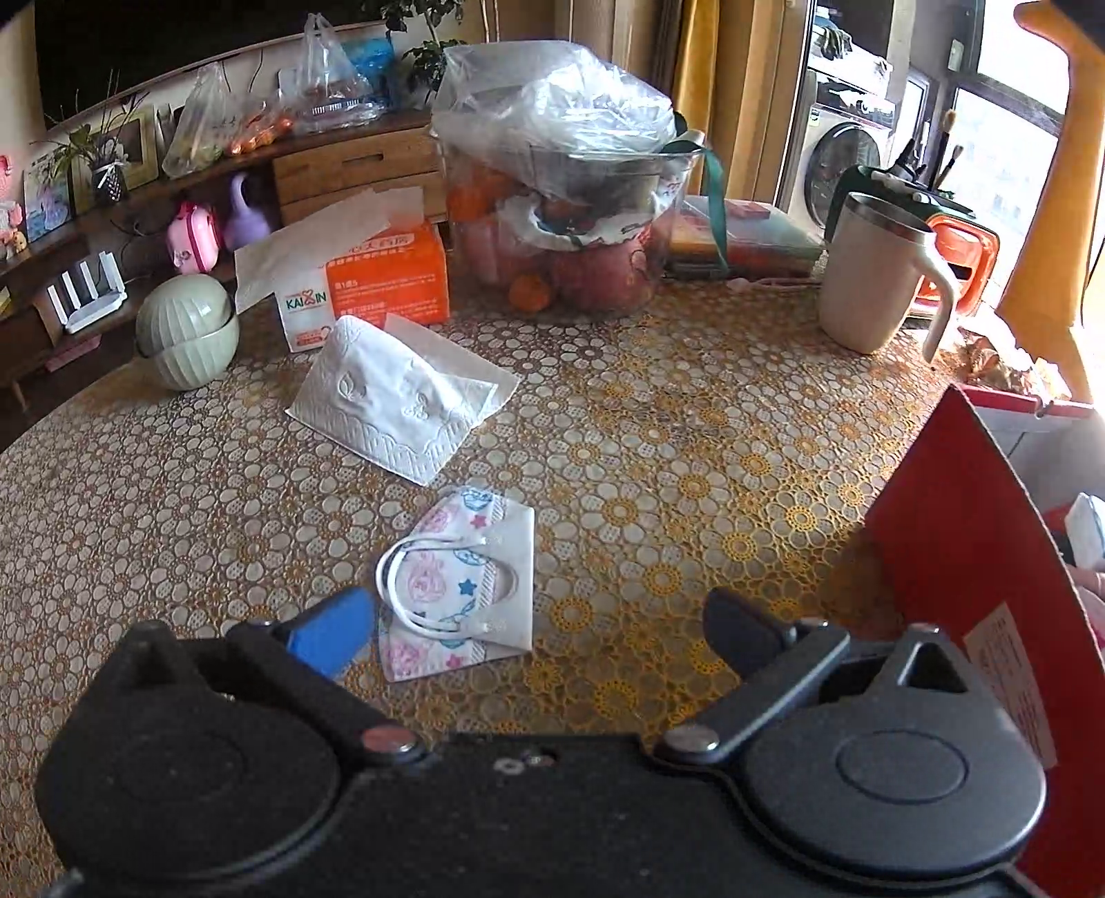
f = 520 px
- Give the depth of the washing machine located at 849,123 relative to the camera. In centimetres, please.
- Around 130.9 centimetres.
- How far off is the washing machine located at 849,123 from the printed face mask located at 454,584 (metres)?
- Around 2.062 metres.
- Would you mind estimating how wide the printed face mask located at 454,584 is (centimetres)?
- Around 7.5 centimetres.
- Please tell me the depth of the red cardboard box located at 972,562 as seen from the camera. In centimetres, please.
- Around 16.8 centimetres.
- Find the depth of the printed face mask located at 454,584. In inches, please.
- Around 9.3 inches.
